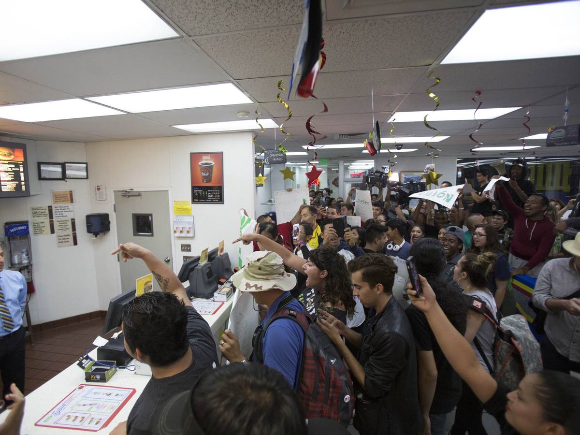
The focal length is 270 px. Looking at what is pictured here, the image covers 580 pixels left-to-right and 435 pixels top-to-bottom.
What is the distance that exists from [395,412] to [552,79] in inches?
112

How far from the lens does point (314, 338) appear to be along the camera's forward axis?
1.31 meters

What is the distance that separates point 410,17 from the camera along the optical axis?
1.34 metres

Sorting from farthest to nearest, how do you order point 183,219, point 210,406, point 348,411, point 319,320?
point 183,219, point 319,320, point 348,411, point 210,406

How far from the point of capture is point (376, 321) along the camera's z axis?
1499 mm

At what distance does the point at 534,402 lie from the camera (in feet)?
2.68

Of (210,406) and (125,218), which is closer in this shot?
(210,406)

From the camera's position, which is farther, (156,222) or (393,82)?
(156,222)

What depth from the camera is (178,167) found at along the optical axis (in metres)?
4.44

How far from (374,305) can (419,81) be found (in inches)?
73.1

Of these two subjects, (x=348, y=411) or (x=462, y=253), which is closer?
(x=348, y=411)

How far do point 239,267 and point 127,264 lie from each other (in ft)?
7.72

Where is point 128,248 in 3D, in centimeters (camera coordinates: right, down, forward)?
(-111, 21, 183)

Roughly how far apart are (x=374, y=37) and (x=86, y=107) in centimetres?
276

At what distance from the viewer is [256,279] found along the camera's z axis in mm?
1519

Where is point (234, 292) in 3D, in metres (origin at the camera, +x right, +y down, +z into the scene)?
(-0.71, 0.95, 3.40)

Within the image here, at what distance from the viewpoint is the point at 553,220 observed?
3.68 m

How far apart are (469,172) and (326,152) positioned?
3.79 m

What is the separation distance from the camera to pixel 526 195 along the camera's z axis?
339cm

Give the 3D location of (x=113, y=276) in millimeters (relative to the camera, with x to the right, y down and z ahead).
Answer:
(-3209, 1069, 4822)

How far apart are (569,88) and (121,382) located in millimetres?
4424

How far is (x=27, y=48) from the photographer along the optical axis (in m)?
1.52

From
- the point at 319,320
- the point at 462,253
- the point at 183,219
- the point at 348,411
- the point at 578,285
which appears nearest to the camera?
the point at 348,411
